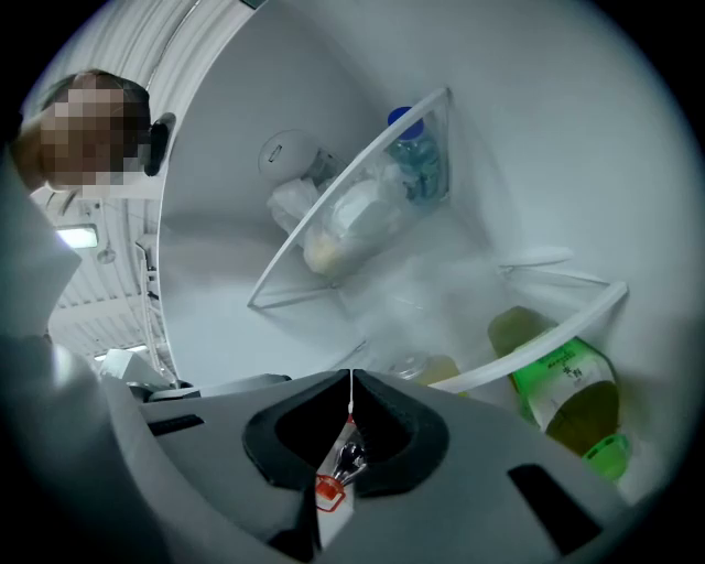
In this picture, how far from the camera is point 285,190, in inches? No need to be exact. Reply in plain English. Along the camera's viewing axis, point 285,190 is 11 in out.
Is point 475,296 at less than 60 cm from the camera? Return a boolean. True
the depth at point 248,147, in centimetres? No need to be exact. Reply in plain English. The z-distance from the camera to point 248,147 is 21 cm.
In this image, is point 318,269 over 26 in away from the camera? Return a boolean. False
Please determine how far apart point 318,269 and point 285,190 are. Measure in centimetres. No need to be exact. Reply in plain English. A string stretched from point 318,269 to point 285,190 would measure 18 cm.
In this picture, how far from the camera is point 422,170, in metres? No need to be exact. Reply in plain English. Point 422,170 appears at a camera distance of 0.20 m.
